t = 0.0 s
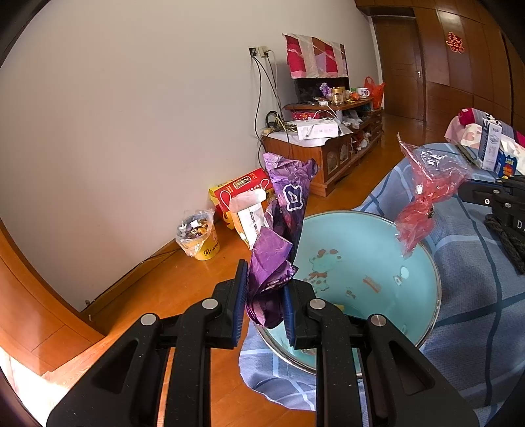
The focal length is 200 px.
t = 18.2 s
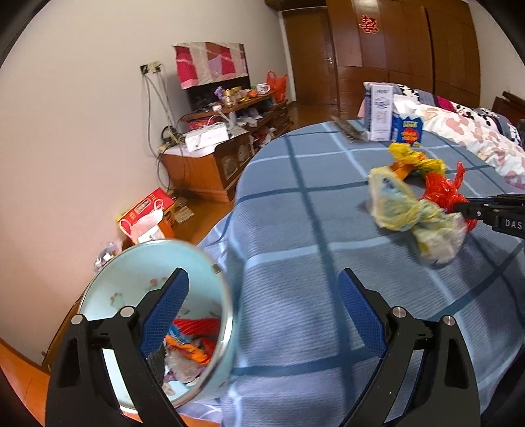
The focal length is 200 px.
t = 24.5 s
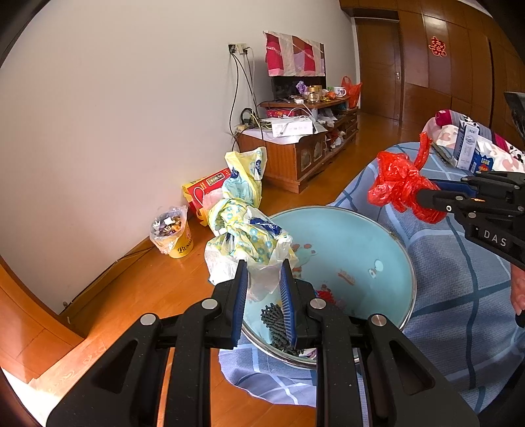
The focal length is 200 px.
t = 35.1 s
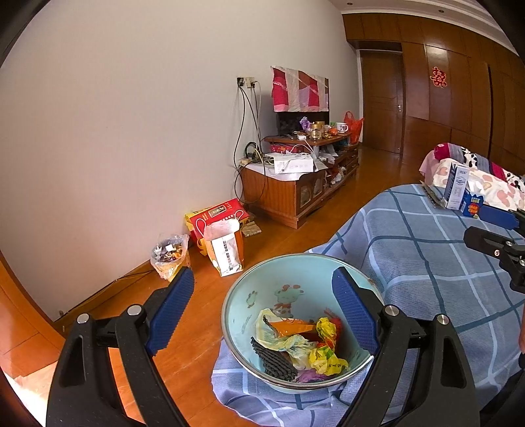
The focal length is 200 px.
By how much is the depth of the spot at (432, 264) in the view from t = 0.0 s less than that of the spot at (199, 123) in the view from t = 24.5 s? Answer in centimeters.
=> 96.2 centimeters
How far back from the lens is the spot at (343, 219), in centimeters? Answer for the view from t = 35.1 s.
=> About 148.2 centimeters
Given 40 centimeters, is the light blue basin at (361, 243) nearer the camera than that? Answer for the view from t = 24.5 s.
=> Yes
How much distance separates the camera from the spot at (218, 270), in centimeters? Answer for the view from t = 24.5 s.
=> About 14.4 centimeters
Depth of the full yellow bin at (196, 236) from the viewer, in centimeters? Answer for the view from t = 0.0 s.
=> About 99.4 centimeters
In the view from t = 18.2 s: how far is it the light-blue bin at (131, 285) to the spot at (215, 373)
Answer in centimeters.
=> About 21.4 centimeters
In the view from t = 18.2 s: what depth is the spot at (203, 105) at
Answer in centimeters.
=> About 134.5 centimeters
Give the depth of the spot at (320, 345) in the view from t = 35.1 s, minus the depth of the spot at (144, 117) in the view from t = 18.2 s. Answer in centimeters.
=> -79.2 centimeters
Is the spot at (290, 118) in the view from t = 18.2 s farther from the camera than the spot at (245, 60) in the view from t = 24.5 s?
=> Yes
